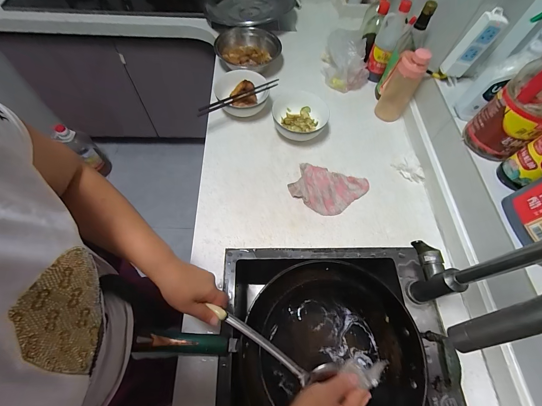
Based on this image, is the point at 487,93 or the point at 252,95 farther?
the point at 252,95

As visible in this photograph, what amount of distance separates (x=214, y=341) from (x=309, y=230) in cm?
29.4

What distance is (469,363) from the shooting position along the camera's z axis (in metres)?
0.488

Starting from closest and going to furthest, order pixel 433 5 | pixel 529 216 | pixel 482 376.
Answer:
pixel 529 216 → pixel 482 376 → pixel 433 5

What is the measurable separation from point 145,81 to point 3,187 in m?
1.357

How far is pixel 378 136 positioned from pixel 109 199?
26.32 inches

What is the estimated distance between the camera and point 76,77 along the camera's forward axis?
144.6cm

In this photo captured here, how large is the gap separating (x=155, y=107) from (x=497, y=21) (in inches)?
57.41

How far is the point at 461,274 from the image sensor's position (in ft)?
1.380

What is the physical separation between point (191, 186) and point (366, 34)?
121.8 cm

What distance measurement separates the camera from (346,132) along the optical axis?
2.368 ft

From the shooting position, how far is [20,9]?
4.113 feet

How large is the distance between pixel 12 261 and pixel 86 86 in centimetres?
169.3

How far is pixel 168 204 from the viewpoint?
64.78 inches

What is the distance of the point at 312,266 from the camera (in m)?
0.565

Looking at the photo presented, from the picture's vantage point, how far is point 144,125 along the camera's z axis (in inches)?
62.10

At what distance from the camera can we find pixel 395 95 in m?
0.737

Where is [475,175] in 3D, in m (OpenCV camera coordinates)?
(0.446, -0.060, 0.564)

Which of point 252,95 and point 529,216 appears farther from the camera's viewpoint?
point 252,95

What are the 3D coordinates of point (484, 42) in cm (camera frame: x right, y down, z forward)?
(46.8, -35.2, 56.8)

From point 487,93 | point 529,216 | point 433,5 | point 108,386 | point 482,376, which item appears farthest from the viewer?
point 433,5

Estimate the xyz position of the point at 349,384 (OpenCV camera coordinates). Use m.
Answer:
(0.108, 0.249, 0.355)

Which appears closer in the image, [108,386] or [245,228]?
[108,386]
